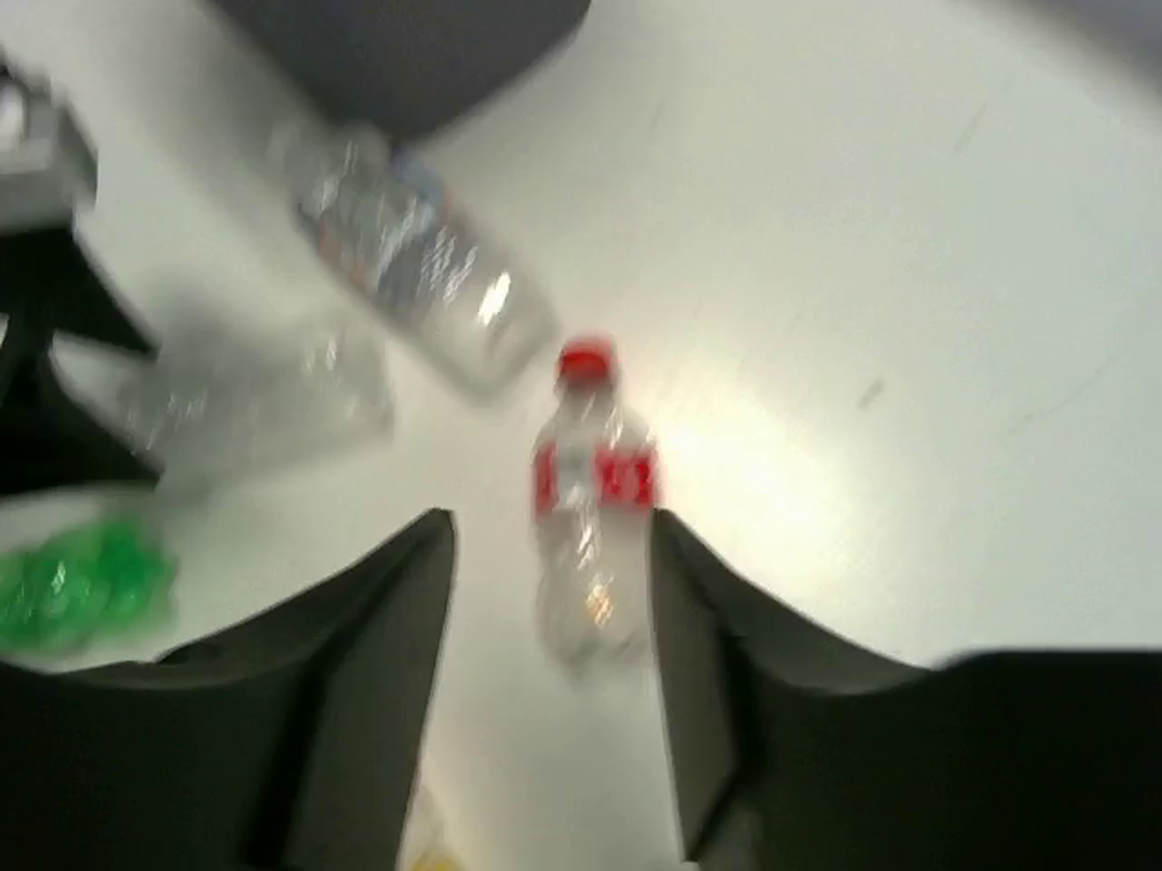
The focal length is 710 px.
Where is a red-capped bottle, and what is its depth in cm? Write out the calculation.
Position in the image: (590, 499)
Endpoints: (532, 504), (654, 504)
Apparent span = 654 - 532 = 122 px
Real span ≈ 5.7 cm
Distance from the camera = focal length * real span / apparent span = 710 * 5.7 / 122 = 33.2 cm
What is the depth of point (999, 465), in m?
0.354
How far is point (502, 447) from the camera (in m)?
0.399
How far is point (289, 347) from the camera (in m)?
0.434
